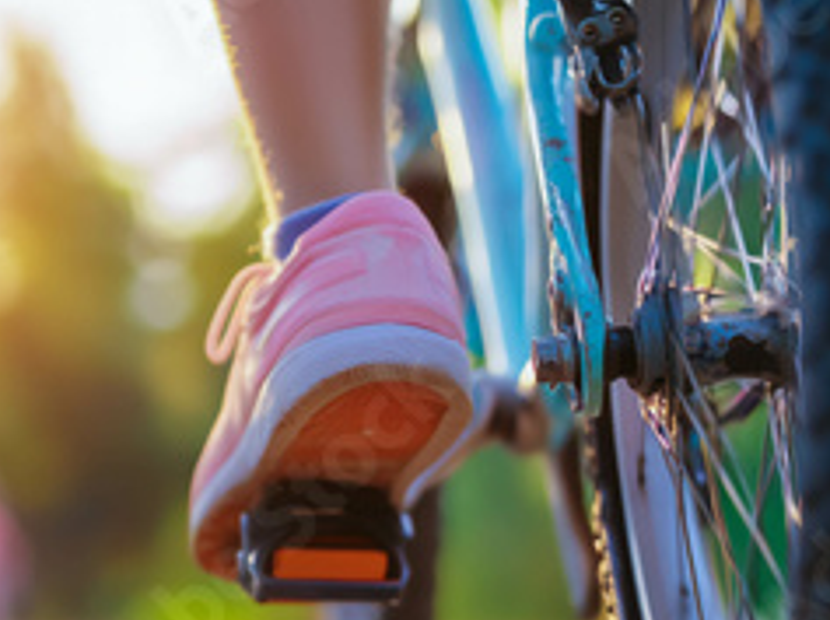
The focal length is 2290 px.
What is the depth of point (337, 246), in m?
0.967
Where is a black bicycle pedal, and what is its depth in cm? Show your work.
Pixel: (323, 544)
Endpoints: (239, 541), (404, 548)
Size in the image = √((404 − 239)² + (548 − 541)²) = 165 px
Physical size ≈ 7.3 cm
Distance = focal length × physical size ÷ size in the image = 2290 × 7.3 ÷ 165 = 101.3 cm
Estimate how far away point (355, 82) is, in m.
1.019
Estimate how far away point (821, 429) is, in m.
0.713
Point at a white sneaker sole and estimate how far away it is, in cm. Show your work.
Pixel: (358, 443)
Endpoints: (190, 516), (464, 352)
Size in the image = √((464 − 190)² + (516 − 352)²) = 319 px
Physical size ≈ 13.4 cm
Distance = focal length × physical size ÷ size in the image = 2290 × 13.4 ÷ 319 = 96.2 cm
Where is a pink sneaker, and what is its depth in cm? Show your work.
Pixel: (334, 369)
Endpoints: (204, 565), (425, 218)
Size in the image = √((425 − 204)² + (565 − 218)²) = 411 px
Physical size ≈ 17.3 cm
Distance = focal length × physical size ÷ size in the image = 2290 × 17.3 ÷ 411 = 96.4 cm
